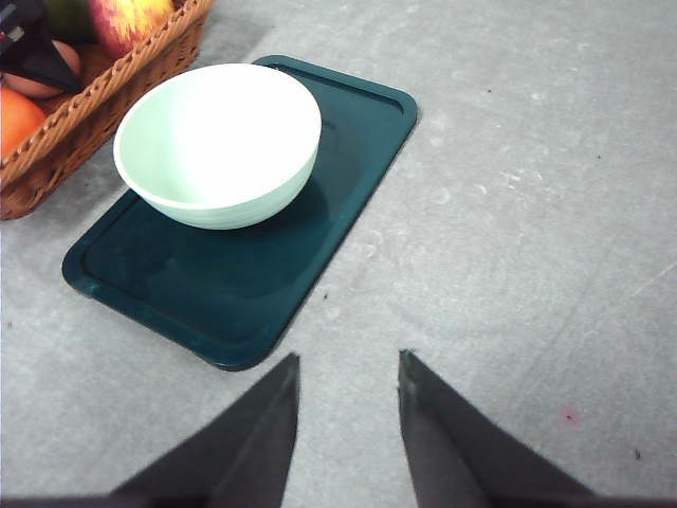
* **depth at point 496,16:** 473 millimeters
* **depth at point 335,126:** 393 millimeters
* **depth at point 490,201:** 351 millimeters
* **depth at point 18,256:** 339 millimeters
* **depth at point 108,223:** 346 millimeters
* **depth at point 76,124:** 331 millimeters
